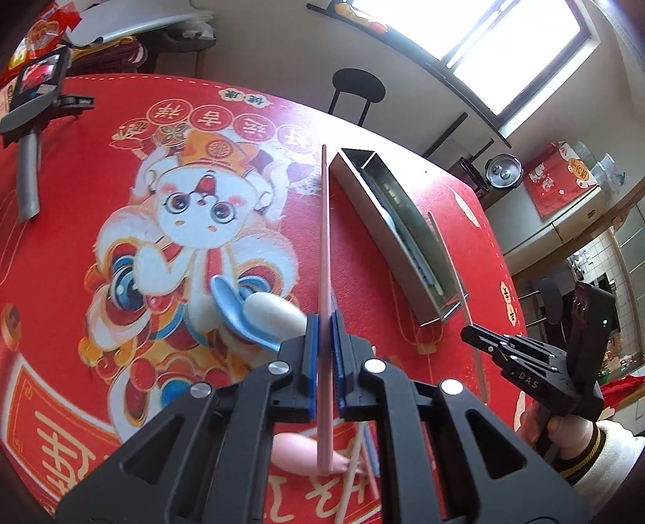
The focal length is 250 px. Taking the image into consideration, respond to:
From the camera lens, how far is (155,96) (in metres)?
0.285

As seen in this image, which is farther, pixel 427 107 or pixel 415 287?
pixel 427 107

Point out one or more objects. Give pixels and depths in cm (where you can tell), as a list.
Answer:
- metal tray (355,194): 34.1 cm
- pink chopstick (325,226)
- red tablecloth (73,226)

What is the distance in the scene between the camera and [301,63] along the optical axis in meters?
0.880

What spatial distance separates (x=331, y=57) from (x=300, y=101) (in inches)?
11.30

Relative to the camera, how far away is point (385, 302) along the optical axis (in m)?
0.297

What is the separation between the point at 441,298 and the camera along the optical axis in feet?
1.137

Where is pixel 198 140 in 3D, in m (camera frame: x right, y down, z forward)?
(-0.171, -0.163, 0.283)

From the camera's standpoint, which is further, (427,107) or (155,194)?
(427,107)

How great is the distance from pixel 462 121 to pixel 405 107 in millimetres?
403

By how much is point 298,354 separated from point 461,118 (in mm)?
1625

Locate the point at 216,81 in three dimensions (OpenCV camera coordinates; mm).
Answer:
(-503, -841, 875)

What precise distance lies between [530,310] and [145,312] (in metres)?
3.620

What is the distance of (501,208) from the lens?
1.586 metres

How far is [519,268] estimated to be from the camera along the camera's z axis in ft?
5.413

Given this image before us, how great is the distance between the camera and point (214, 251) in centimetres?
22.8

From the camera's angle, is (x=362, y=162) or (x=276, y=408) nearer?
(x=276, y=408)

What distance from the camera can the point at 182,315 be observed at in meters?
0.187
